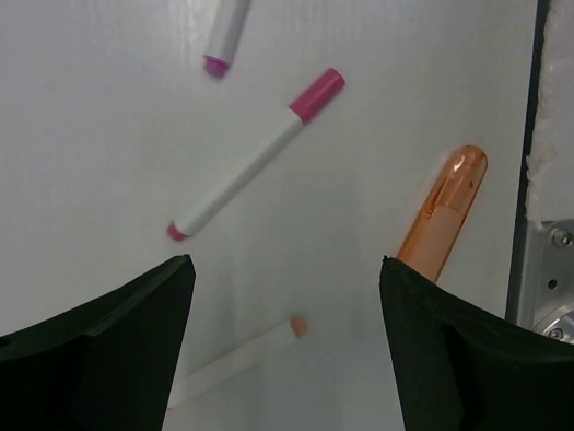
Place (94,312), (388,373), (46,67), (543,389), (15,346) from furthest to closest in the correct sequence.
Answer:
(388,373) > (46,67) > (94,312) > (15,346) > (543,389)

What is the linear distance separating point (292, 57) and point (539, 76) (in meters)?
0.139

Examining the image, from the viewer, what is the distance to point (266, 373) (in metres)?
0.264

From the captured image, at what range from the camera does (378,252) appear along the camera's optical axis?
251 millimetres

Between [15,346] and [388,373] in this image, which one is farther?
[388,373]

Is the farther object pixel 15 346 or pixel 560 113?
pixel 560 113

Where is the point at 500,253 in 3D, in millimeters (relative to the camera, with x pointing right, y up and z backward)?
(131, -23, -257)

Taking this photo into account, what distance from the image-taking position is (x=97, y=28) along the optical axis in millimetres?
212

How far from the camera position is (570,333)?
0.818ft

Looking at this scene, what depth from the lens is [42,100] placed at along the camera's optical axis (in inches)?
8.57

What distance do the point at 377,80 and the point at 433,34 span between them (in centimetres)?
3.8

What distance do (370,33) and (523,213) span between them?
14.0 centimetres

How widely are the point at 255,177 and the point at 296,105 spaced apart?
1.75 inches

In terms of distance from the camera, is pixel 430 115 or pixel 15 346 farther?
pixel 430 115

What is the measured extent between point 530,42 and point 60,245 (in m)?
0.280

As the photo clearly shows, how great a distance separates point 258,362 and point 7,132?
7.31 inches

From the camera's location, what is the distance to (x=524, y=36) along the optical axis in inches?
8.94

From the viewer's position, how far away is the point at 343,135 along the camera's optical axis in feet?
0.764

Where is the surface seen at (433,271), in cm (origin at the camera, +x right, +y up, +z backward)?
(8.6, -3.3, -24.7)

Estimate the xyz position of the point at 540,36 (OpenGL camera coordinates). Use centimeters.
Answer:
(13.9, 9.8, -22.8)

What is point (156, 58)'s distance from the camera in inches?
8.54

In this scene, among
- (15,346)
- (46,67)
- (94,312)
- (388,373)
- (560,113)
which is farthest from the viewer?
(388,373)

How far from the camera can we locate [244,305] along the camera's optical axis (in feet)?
0.828
